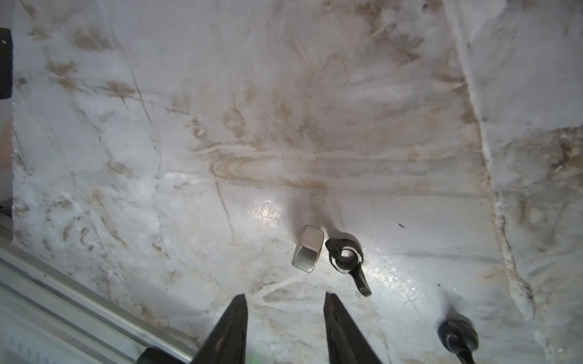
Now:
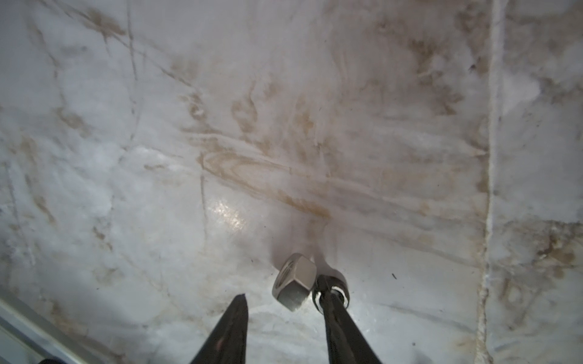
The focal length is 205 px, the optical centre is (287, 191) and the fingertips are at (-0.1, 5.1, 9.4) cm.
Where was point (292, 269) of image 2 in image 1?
[302, 238]
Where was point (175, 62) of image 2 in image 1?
[173, 99]
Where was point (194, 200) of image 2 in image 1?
[215, 203]
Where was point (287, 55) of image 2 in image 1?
[254, 61]
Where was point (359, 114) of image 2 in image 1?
[328, 89]
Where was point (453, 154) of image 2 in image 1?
[429, 96]
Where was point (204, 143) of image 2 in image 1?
[211, 155]
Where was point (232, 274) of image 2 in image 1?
[260, 255]
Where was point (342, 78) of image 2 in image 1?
[304, 64]
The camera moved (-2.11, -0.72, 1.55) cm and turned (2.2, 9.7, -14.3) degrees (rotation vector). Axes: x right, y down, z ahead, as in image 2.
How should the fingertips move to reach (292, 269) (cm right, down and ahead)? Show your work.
In image 1: (302, 238)
Lens distortion: small
Corrected for the turn = (302, 238) rotated by (-2.2, -9.7, 14.3) degrees = (254, 245)
Parallax in x = 254 - 292 = -38 px
Pixels from centre = 254 - 287 = -33 px
Depth = (focal length × move right - pixels from centre × move ahead) / parallax = (205 × (-2.11) - (-33) × 1.55) / (-38) = (-432.55 - (-51.15)) / (-38) = -381.4 / (-38) = 10.0 cm
Right of the camera ≈ 0.2 cm
Down from the camera ≈ 3.6 cm
Offset = (right, down, depth) - fingertips = (0.2, 3.6, 10.0) - (-0.1, 5.1, 9.4) = (0.3, -1.5, 0.6) cm
Would the fingertips close on that exact spot? maybe
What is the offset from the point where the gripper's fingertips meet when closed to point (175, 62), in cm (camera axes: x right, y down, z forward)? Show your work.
In image 1: (173, 99)
Lens distortion: small, but non-square pixels can throw off triangulation
Depth by eye ≈ 10.3 cm
Right of the camera ≈ -5.7 cm
Down from the camera ≈ -6.1 cm
Offset = (right, down, depth) - fingertips = (-5.7, -6.1, 10.3) - (-0.1, 5.1, 9.4) = (-5.6, -11.2, 0.9) cm
Would the fingertips close on that exact spot? no
